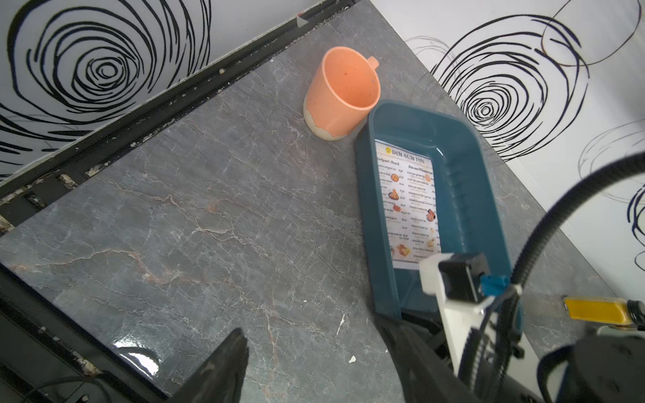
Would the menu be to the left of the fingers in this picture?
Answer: No
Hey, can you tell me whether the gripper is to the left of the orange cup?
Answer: Yes
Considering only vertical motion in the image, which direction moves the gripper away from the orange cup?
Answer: down
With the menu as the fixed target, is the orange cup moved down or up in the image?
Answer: down
